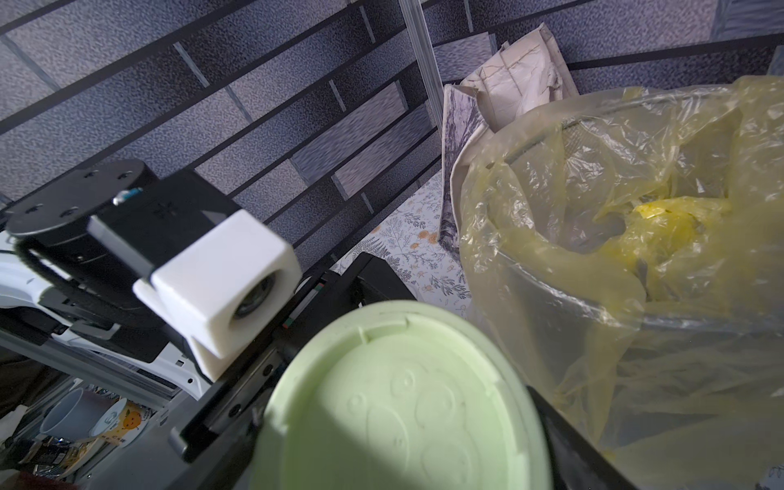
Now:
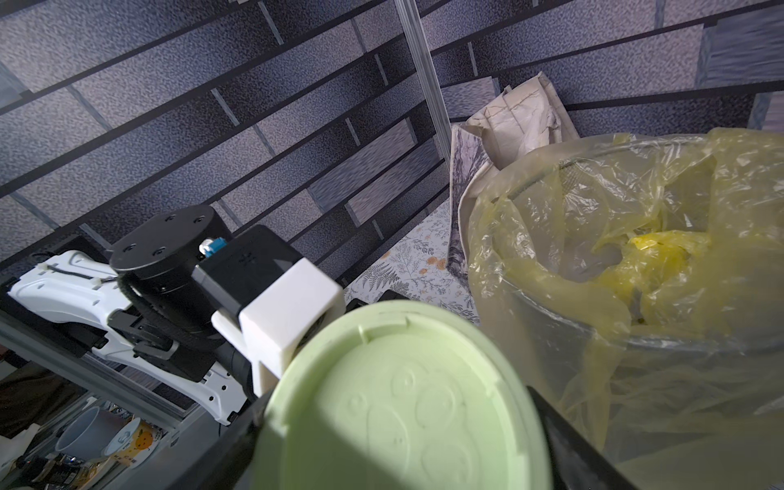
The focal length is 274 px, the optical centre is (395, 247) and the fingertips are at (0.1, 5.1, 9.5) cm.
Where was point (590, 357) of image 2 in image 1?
[596, 337]
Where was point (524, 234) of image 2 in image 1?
[522, 202]
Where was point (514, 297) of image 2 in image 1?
[510, 272]
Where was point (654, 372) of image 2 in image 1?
[669, 354]
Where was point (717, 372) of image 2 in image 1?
[743, 355]
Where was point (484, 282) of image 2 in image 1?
[477, 256]
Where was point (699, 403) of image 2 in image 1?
[713, 385]
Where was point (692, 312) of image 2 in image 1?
[710, 285]
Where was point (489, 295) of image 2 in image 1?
[482, 269]
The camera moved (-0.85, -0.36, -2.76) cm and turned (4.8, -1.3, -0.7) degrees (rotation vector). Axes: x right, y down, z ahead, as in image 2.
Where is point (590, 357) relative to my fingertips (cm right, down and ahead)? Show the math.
Match in image 1: (596, 337)
Lens distortion: small
Corrected for the turn = (596, 337) rotated by (-4.8, 1.3, 0.7) degrees = (611, 368)
Parallax in x = 611 - 590 = 21 px
Pixels from centre = 611 - 395 = 216 px
Depth = (focal length × move right - pixels from centre × move ahead) / parallax = (274 × (-0.85) - 216 × (-2.76)) / 21 = (-232.9 - (-596.16)) / 21 = 363.26 / 21 = 17.3 cm
Right of the camera ≈ 12.3 cm
Down from the camera ≈ 6.5 cm
Offset = (right, down, depth) - fingertips = (12.3, 6.5, 17.3) - (0.1, 5.1, 9.5) = (12.2, 1.4, 7.8) cm
Would closing now pinch that exact spot? no
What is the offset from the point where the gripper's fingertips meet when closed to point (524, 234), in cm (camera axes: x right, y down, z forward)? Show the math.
Match in image 1: (522, 202)
Lens distortion: small
Corrected for the turn = (522, 202) rotated by (-4.8, 1.3, 0.7) degrees = (529, 227)
Parallax in y = 227 - 234 = -7 px, too small to triangulate
Depth ≈ 27.6 cm
Right of the camera = (x - centre x) × depth / focal length = (524 - 395) × 27.6 / 274 = 13.0 cm
Down from the camera = (y - centre y) × depth / focal length = (234 - 247) × 27.6 / 274 = -1.3 cm
Offset = (right, down, depth) - fingertips = (13.0, -1.3, 27.6) - (0.1, 5.1, 9.5) = (12.9, -6.4, 18.1) cm
Would closing now pinch that exact spot? no
